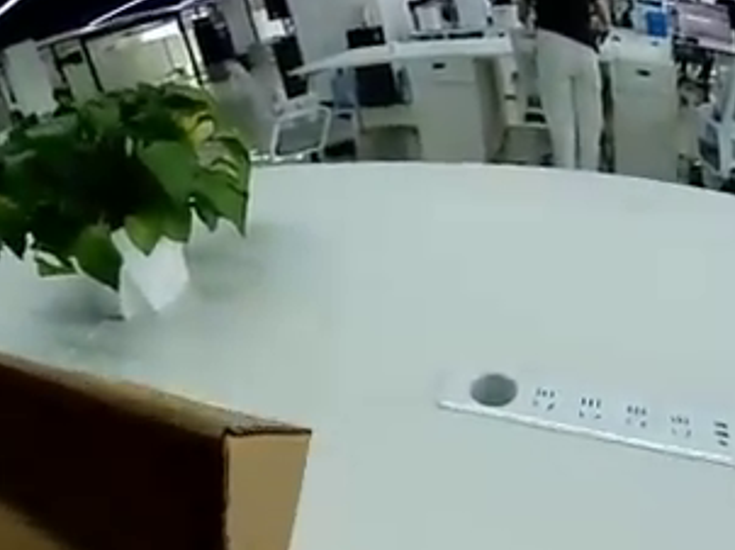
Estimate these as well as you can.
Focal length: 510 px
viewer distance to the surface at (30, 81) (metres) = 5.05
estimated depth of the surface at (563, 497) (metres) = 0.32
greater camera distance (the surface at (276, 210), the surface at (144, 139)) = surface at (276, 210)
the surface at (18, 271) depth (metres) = 0.89
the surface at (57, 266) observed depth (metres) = 0.54
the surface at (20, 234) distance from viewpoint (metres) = 0.49
